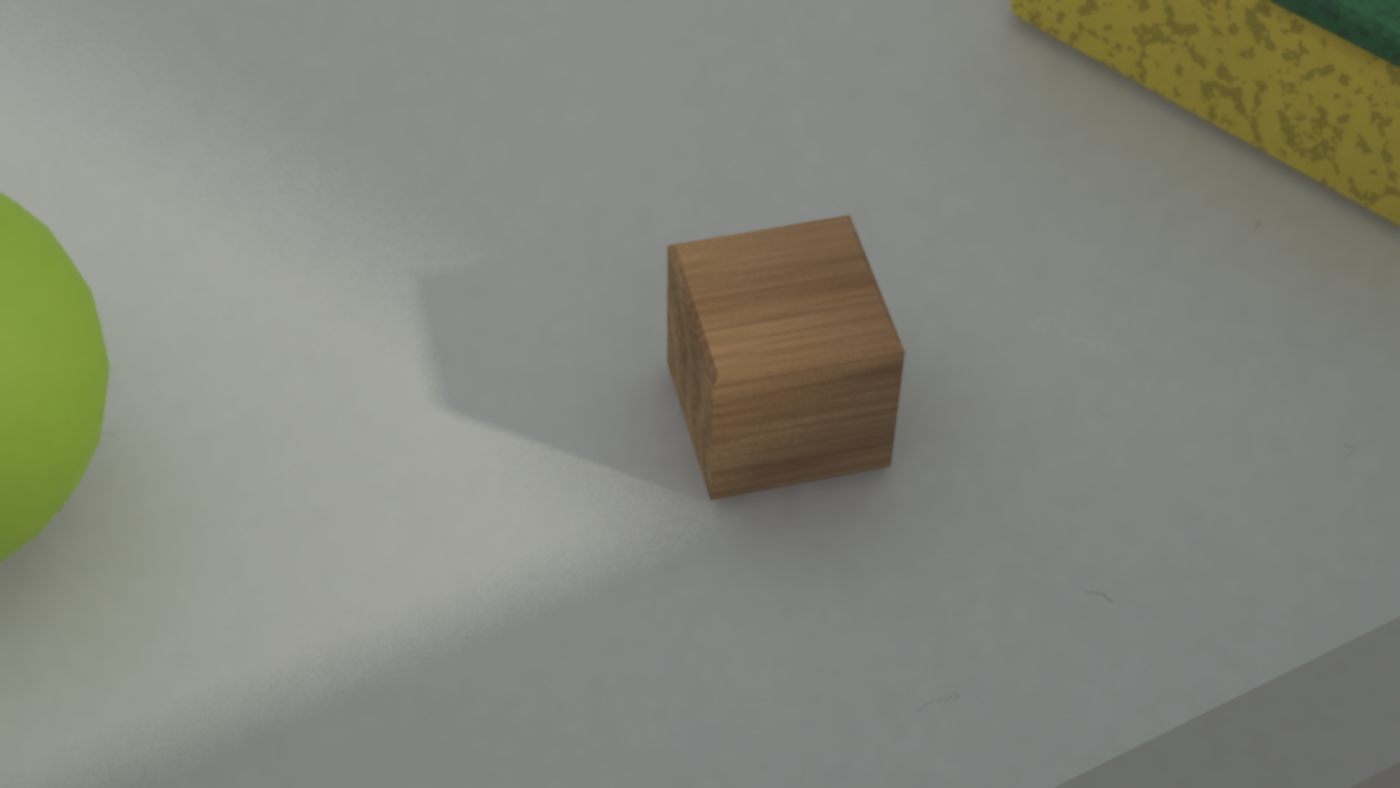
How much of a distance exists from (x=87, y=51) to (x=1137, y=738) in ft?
0.70

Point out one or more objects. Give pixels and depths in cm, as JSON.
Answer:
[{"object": "block", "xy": [782, 356], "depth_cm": 32.8}]

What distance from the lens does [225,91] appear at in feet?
1.32

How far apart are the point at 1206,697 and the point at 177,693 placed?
14.2 centimetres

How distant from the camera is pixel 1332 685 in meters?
0.24

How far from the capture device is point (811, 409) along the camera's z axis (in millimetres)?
335

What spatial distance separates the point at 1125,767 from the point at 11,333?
15.6cm

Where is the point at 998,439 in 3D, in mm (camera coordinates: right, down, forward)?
(45, 7, 355)

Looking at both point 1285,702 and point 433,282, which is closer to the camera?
point 1285,702

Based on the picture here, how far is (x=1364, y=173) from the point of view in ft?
1.25

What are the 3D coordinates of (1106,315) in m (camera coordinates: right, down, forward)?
(0.064, -0.012, 0.372)

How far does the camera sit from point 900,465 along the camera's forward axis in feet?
1.15

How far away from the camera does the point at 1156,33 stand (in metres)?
0.39

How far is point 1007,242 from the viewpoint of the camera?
1.252ft

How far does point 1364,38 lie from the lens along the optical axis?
365 mm

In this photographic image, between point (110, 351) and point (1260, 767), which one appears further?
point (110, 351)

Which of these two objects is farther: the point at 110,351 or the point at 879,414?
the point at 110,351
